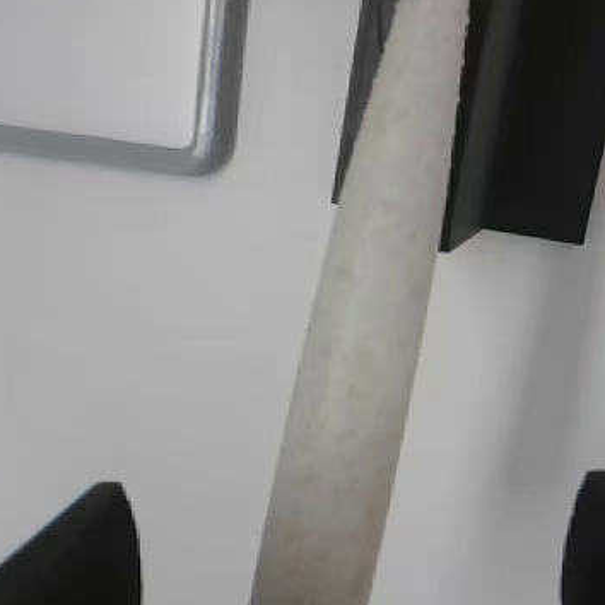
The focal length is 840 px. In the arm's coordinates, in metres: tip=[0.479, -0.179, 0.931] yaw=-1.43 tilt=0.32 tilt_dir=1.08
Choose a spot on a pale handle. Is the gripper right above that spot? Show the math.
Pale handle: pixel (349, 368)
Where the gripper would land: (369, 519)
Error right in the picture ≈ -0.004 m
Error up in the picture ≈ 0.024 m
Picture right, in the arm's axes = (cos(yaw), sin(yaw)) = (cos(-1.43), sin(-1.43)) = (0.140, -0.990)
Picture up, in the arm's axes = (-sin(yaw), cos(yaw)) = (0.990, 0.140)
Move = error right * picture right + error up * picture up = -0.004 * (0.140, -0.990) + 0.024 * (0.990, 0.140) = (0.023, 0.007) m
New position = tip + move = (0.479, -0.179) + (0.023, 0.007) = (0.502, -0.172) m
Length of the move = sqrt(0.023^2 + 0.007^2) = 0.024 m
Lined up (within 0.02 m)? 0.024 >= 0.02, so no
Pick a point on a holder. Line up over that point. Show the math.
Holder: pixel (537, 111)
Where the gripper would land: (369, 519)
Error right in the picture ≈ 0.018 m
Error up in the picture ≈ 0.068 m
Picture right, in the arm's axes = (cos(yaw), sin(yaw)) = (cos(-1.43), sin(-1.43)) = (0.140, -0.990)
Picture up, in the arm's axes = (-sin(yaw), cos(yaw)) = (0.990, 0.140)
Move = error right * picture right + error up * picture up = 0.018 * (0.140, -0.990) + 0.068 * (0.990, 0.140) = (0.070, -0.008) m
New position = tip + move = (0.479, -0.179) + (0.070, -0.008) = (0.549, -0.187) m
Length of the move = sqrt(0.070^2 + (-0.008)^2) = 0.070 m
Already lined up (within 0.02 m)? 0.070 >= 0.02, so no
